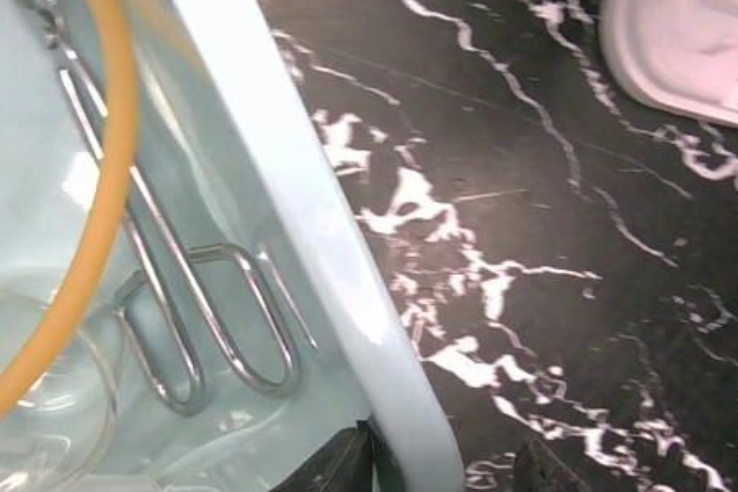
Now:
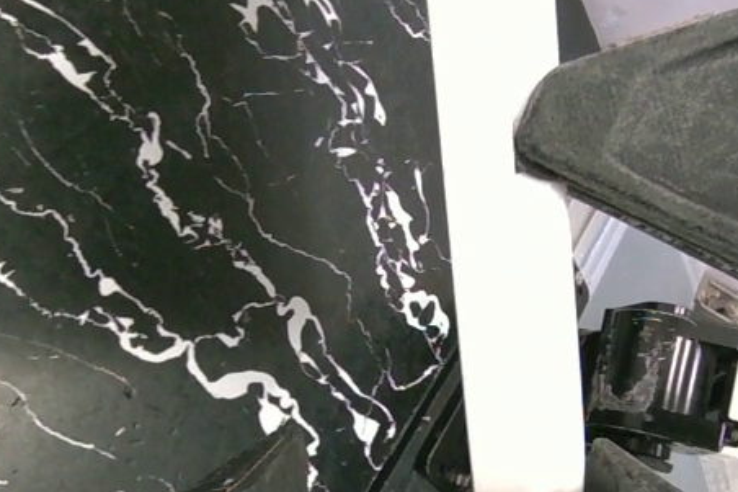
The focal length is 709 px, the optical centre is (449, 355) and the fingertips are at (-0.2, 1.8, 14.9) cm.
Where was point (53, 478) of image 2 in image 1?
[629, 278]
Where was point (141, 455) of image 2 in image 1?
[696, 266]
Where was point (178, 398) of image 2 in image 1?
[728, 214]
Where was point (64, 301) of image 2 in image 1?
[645, 119]
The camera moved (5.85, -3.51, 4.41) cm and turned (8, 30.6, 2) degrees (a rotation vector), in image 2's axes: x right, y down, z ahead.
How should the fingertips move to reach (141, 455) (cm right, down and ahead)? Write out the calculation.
Match in image 1: (696, 266)
Lens distortion: small
Corrected for the turn = (696, 266) rotated by (-8, -30.6, -2) degrees = (304, 368)
Disparity in x = 304 − 141 = 163 px
Pixels from centre = 304 − 449 = -145 px
Depth = (focal length × move right − pixels from centre × move ahead) ÷ disparity = (709 × 5.85 − (-145) × 4.41) ÷ 163 = (4147.65 − (-639.45)) ÷ 163 = 4787.1 ÷ 163 = 29.4 cm
Right of the camera = (x − centre x) × depth ÷ focal length = (141 − 449) × 29.4 ÷ 709 = -12.8 cm
Down from the camera = (y − centre y) × depth ÷ focal length = (455 − 355) × 29.4 ÷ 709 = 4.1 cm
Offset = (right, down, depth) − fingertips = (-12.8, 4.1, 29.4) − (-0.2, 1.8, 14.9) = (-12.6, 2.3, 14.5) cm
Between the fingers? no
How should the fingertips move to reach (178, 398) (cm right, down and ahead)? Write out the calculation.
Match in image 1: (728, 214)
Lens distortion: small
Corrected for the turn = (728, 214) rotated by (-8, -30.6, -2) degrees = (330, 319)
Disparity in x = 330 − 178 = 152 px
Pixels from centre = 330 − 449 = -119 px
Depth = (focal length × move right − pixels from centre × move ahead) ÷ disparity = (709 × 5.85 − (-119) × 4.41) ÷ 152 = (4147.65 − (-524.79)) ÷ 152 = 4672.44 ÷ 152 = 30.7 cm
Right of the camera = (x − centre x) × depth ÷ focal length = (178 − 449) × 30.7 ÷ 709 = -11.7 cm
Down from the camera = (y − centre y) × depth ÷ focal length = (398 − 355) × 30.7 ÷ 709 = 1.9 cm
Offset = (right, down, depth) − fingertips = (-11.7, 1.9, 30.7) − (-0.2, 1.8, 14.9) = (-11.5, 0.1, 15.8) cm
Between the fingers? no
